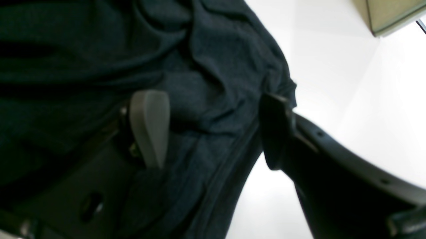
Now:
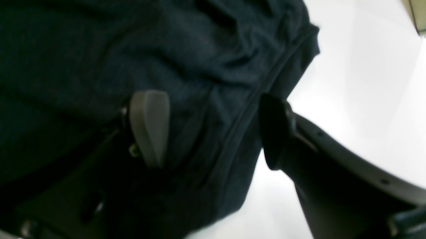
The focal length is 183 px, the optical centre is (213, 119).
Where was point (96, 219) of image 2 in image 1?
on the gripper
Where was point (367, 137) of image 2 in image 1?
hidden
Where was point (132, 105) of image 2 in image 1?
on the gripper
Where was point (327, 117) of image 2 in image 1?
hidden
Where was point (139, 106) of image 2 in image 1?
on the gripper
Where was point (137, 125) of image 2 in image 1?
on the gripper
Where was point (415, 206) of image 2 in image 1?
on the gripper
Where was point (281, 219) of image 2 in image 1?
out of view
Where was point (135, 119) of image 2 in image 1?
on the gripper
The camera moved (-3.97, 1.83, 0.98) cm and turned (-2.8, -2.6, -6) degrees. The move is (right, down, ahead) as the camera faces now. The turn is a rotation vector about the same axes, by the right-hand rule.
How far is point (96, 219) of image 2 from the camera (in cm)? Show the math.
In image 1: it moves with the camera, so can't triangulate
Depth ≈ 6.3 cm
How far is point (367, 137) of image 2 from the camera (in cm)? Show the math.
In image 1: hidden, so can't triangulate
Depth ≈ 18.6 cm
